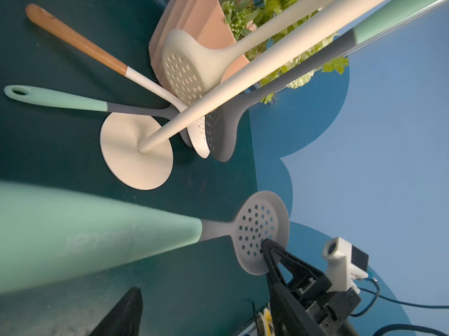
Operator: How far should the end effector advance along its axis to be level with the handle at pixel [38, 96] (centimeters)? Tell me briefly.
Robot: Estimated 18.9cm.
Operator: From the end effector's own viewpoint, up or down to point at the handle at pixel [38, 96]? Tell me briefly.
Robot: Move up in the image.
Operator: Does the end effector need a leftward or rightward shift to align with the handle at pixel [38, 96]? Tell me briefly.
Robot: Left!
